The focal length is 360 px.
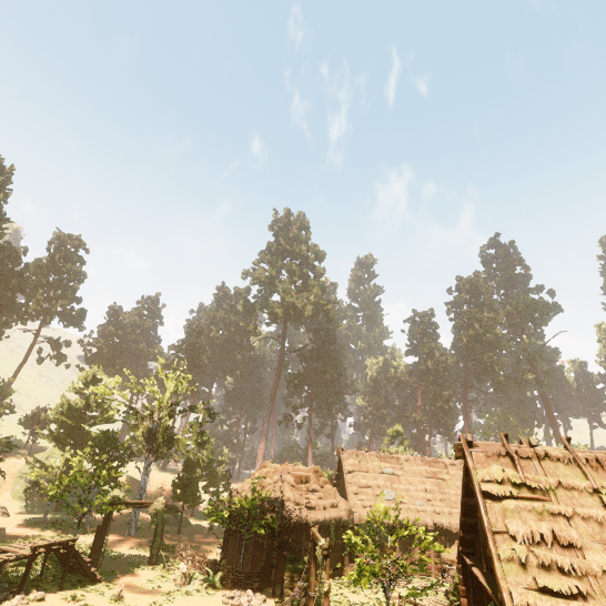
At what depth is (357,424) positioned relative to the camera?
230 ft

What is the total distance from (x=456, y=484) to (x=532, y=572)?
22.5 metres

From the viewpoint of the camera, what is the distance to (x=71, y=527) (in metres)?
28.2

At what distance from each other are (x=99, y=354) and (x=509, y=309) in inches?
2852

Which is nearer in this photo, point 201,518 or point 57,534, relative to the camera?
point 57,534

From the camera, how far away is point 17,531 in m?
26.2

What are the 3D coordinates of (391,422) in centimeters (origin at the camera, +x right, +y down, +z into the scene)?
(1790, 2436, 7161)

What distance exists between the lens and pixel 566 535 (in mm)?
9490

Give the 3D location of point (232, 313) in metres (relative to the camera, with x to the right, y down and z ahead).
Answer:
(-14.31, 2.35, 72.14)

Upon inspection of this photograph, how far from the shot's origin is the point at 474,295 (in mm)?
70110

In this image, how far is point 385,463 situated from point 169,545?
728 inches

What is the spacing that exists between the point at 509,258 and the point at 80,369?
3321 inches

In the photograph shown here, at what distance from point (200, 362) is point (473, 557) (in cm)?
5632

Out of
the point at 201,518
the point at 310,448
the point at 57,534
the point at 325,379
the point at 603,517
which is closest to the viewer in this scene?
the point at 603,517

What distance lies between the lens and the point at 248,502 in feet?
64.0

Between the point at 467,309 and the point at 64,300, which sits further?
the point at 467,309

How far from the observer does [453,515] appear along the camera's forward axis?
1033 inches

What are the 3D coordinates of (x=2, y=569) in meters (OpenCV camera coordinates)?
(-13.58, 12.13, 15.78)

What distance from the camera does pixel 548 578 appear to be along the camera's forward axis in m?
8.54

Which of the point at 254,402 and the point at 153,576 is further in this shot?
the point at 254,402

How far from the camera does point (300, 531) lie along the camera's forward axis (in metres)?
22.2

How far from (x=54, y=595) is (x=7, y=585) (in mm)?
1974

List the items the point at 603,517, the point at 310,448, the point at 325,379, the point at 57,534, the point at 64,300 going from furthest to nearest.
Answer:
the point at 325,379, the point at 310,448, the point at 64,300, the point at 57,534, the point at 603,517
